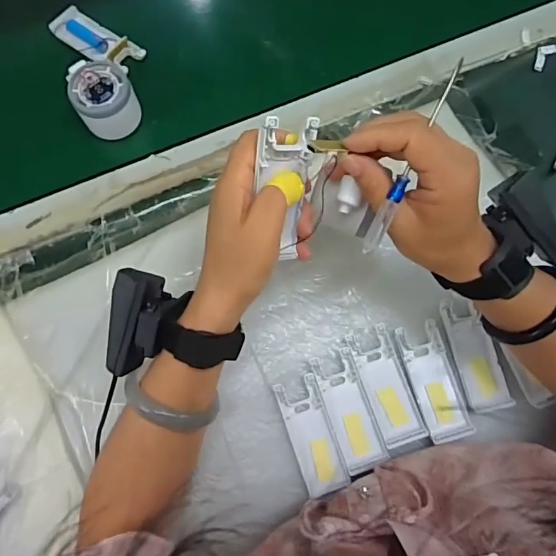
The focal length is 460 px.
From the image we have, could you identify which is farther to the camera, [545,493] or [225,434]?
[225,434]

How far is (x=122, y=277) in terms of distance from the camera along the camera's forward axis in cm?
31.1

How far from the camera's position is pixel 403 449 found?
1.330 ft

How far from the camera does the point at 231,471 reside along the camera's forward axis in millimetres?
410

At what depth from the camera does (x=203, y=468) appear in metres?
0.411

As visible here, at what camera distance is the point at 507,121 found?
501 millimetres

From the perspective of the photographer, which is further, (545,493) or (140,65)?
(140,65)

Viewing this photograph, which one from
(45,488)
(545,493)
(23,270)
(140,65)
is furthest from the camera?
(140,65)

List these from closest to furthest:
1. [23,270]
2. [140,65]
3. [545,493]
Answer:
[545,493]
[23,270]
[140,65]

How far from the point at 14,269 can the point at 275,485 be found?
0.322m

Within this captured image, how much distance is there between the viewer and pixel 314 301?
435 millimetres

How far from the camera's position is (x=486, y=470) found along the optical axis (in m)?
0.322

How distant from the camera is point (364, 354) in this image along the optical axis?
423 mm

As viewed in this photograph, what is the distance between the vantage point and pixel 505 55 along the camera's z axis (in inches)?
20.28

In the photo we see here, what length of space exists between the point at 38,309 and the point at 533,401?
1.525 feet

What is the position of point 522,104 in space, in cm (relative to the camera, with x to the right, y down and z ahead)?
(27.1, -19.2, 50.6)

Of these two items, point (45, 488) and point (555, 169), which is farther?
point (555, 169)

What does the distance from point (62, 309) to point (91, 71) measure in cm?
23.4

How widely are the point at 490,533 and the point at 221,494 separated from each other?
22.3 centimetres

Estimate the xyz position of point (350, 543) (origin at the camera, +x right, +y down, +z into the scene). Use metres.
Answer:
(0.048, 0.176, 0.301)

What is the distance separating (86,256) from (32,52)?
1.378 ft

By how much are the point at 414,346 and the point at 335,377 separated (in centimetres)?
8.2

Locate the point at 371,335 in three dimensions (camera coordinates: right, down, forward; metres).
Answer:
(0.088, 0.053, 0.426)
